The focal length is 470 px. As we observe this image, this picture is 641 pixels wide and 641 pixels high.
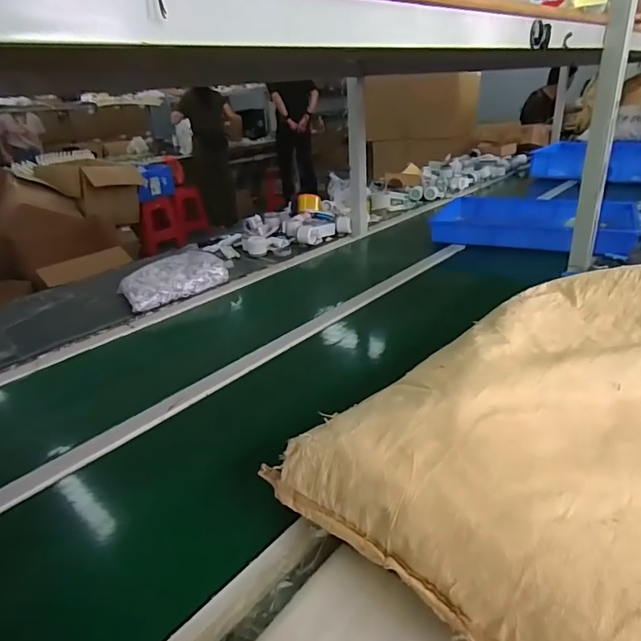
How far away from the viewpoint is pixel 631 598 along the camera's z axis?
0.33m

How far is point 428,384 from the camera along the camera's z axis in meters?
0.53

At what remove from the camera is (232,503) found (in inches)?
29.55

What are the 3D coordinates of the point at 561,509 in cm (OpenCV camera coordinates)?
(18.6, 14.6, 36.8)

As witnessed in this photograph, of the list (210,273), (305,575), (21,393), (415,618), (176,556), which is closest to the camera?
(415,618)

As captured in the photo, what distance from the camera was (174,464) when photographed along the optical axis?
70.5 centimetres

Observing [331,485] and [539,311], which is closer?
[331,485]

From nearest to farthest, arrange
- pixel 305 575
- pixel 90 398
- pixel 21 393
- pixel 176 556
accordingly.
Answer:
pixel 305 575 < pixel 176 556 < pixel 21 393 < pixel 90 398

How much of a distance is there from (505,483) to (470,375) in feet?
0.48

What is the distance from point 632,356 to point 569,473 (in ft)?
0.71

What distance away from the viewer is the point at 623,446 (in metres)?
0.42

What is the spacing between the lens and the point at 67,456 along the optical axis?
0.67 metres

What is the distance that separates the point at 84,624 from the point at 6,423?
435mm

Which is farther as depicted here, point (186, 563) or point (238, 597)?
point (186, 563)

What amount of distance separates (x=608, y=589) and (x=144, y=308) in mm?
1012

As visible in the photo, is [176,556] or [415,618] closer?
[415,618]

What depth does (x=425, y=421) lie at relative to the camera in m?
0.47

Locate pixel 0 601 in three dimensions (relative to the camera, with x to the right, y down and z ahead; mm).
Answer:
(-344, 301, 498)

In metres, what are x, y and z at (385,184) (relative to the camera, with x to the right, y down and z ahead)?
(0.278, -0.587, 2.001)

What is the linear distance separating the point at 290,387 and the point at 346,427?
0.39 metres

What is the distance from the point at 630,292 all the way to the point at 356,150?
953mm

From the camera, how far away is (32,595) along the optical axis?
21.06 inches

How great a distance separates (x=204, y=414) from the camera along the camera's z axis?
744 mm
